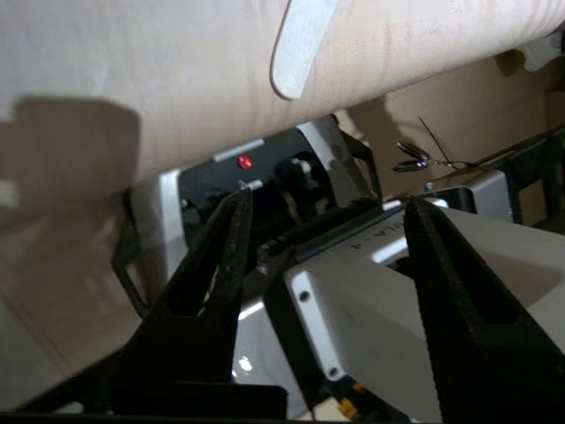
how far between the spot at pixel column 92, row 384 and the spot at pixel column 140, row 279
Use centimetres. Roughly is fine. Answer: around 44 centimetres
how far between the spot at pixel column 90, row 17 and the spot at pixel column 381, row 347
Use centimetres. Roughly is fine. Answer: around 27 centimetres
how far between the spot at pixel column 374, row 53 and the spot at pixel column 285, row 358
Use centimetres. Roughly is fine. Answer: around 27 centimetres
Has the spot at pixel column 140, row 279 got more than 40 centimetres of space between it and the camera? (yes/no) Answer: yes
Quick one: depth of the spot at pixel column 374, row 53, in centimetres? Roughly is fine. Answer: around 23 centimetres
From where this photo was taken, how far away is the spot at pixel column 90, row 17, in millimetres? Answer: around 173 millimetres
